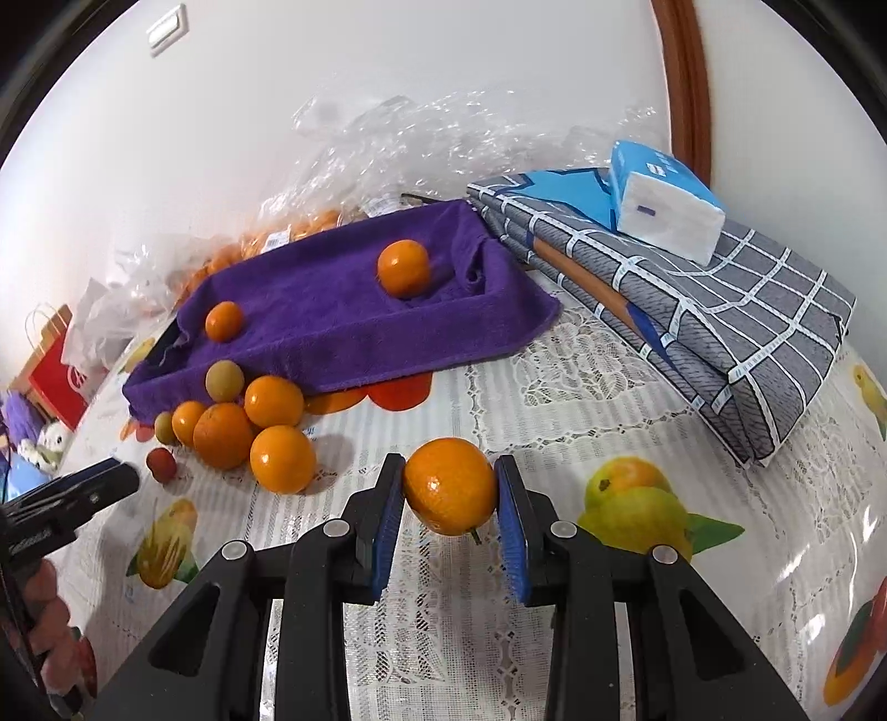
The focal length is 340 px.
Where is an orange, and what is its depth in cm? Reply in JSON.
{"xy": [450, 489], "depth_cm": 9.9}
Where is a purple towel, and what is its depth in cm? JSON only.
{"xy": [297, 289], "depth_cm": 31.2}
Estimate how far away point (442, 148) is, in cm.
38.7
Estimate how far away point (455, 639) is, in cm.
9.4
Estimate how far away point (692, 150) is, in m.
0.359
